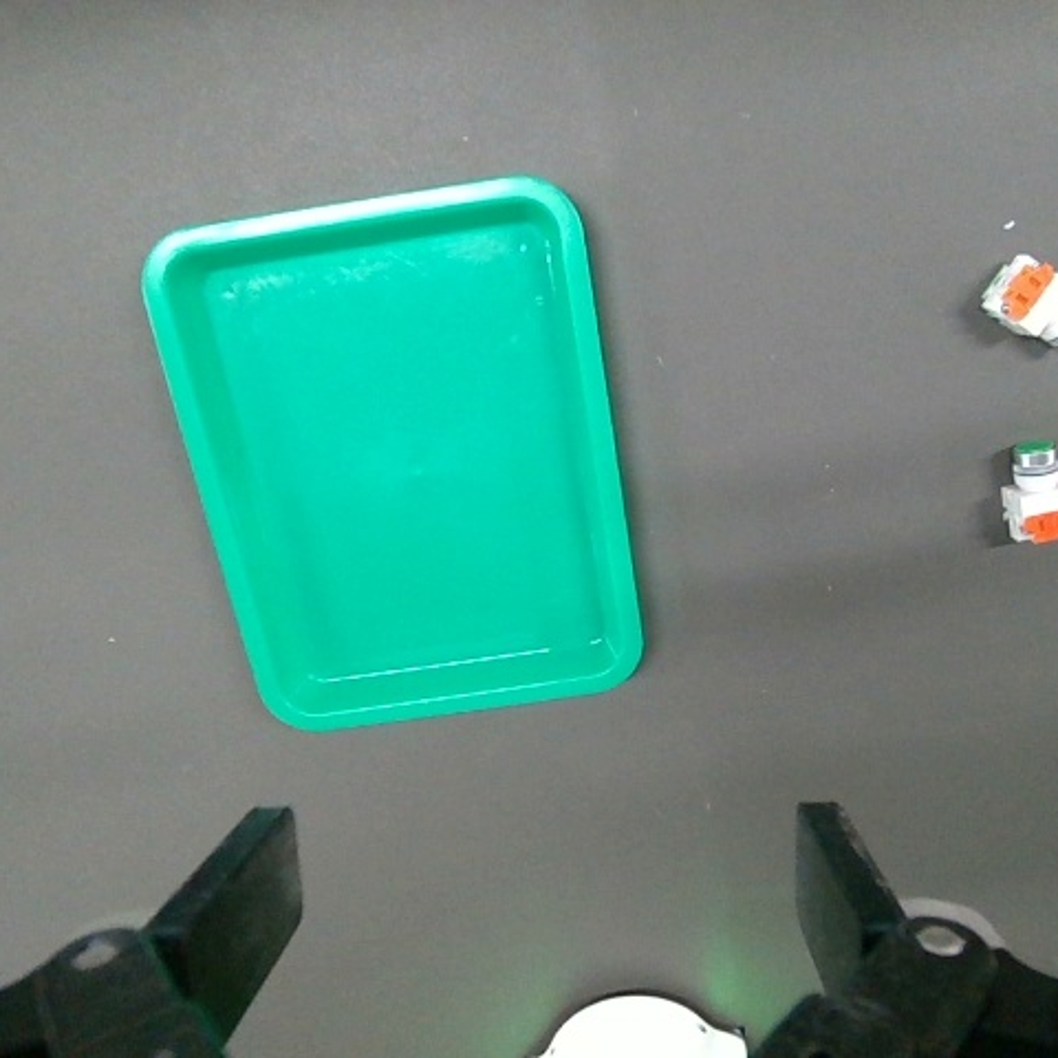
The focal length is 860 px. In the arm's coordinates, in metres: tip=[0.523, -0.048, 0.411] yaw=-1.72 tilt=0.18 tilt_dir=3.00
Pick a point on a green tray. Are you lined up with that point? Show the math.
Green tray: pixel (384, 362)
Where the gripper would land: (586, 472)
Offset right in the picture ≈ -0.126 m
Offset up in the picture ≈ 0.072 m
Picture right, in the arm's axes = (cos(yaw), sin(yaw)) = (cos(-1.72), sin(-1.72)) = (-0.149, -0.989)
Picture up, in the arm's axes = (-sin(yaw), cos(yaw)) = (0.989, -0.149)
Move = offset right × picture right + offset up × picture up = -0.126 × (-0.149, -0.989) + 0.072 × (0.989, -0.149) = (0.090, 0.114) m
Goal = tip + move = (0.523, -0.048) + (0.090, 0.114) = (0.613, 0.066) m
Length of the move = √(0.090² + 0.114²) = 0.145 m
Lined up (within 0.02 m)? 0.145 ≥ 0.02, so no
